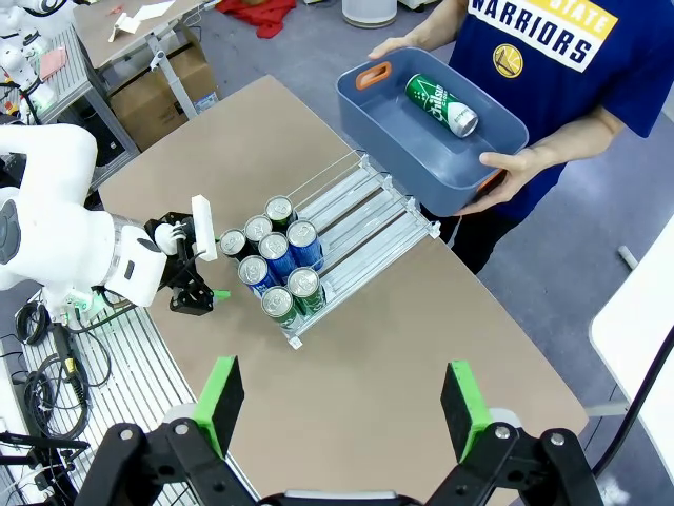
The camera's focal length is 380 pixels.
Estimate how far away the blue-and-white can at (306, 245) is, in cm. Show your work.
True size: about 5.1 cm
Edge pixels: (290, 250), (319, 242)
Size in pixels = sqrt((319 - 290)^2 + (250 - 242)^2) = 30 px
Depth = focal length * true size / size in pixels = 380 * 5.1 / 30 = 64.6 cm
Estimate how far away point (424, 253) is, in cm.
76.4
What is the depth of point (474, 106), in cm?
58.7
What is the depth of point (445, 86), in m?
0.611
